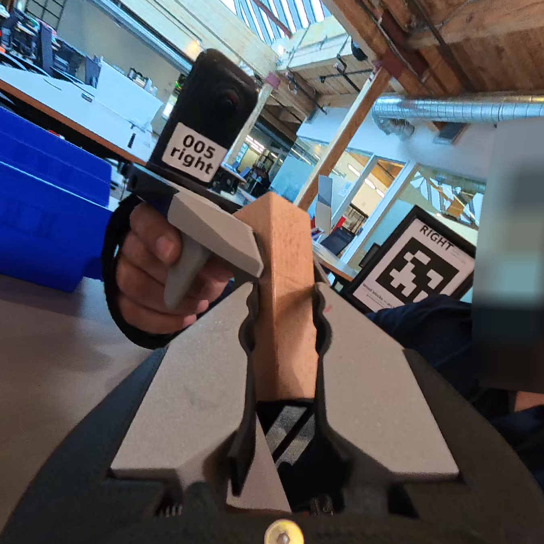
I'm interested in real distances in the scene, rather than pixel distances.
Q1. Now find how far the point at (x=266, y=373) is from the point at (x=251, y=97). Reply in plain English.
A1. Close to 0.198 meters.

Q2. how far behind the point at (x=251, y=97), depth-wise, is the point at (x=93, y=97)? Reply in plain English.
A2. Estimated 2.888 meters.

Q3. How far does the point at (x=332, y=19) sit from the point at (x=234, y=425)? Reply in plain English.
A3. Around 6.318 meters.

